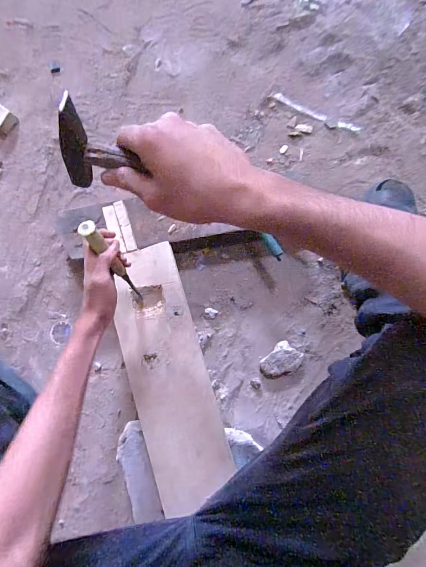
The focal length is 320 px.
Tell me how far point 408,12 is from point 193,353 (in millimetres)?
996

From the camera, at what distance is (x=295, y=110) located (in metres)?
0.80

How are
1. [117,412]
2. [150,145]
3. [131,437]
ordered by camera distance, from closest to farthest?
[150,145] → [131,437] → [117,412]

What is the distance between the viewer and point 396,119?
2.622 feet

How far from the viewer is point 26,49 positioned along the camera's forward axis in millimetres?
843

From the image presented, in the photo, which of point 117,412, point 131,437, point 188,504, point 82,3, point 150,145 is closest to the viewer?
point 150,145

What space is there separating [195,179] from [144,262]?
377 millimetres

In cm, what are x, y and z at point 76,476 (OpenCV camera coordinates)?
(-29.0, 41.1, 65.2)

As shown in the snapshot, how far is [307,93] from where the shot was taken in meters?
0.81

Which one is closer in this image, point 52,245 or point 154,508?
point 154,508

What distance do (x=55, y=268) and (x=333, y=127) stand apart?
0.74 meters

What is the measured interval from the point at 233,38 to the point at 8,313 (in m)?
0.87

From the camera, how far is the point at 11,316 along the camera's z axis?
70.8 cm

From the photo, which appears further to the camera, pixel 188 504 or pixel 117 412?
pixel 117 412

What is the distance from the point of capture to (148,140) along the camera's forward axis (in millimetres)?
241

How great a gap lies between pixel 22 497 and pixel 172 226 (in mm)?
505

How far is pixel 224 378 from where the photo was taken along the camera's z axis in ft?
2.25

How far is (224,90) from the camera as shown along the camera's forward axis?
2.685 feet

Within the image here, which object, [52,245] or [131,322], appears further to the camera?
[52,245]

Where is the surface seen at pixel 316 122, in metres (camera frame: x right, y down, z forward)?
(0.247, -0.386, 0.792)

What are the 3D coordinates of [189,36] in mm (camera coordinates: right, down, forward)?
(-61, -625, 834)

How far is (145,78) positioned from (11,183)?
1.377 feet

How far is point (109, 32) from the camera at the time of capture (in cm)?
83.9
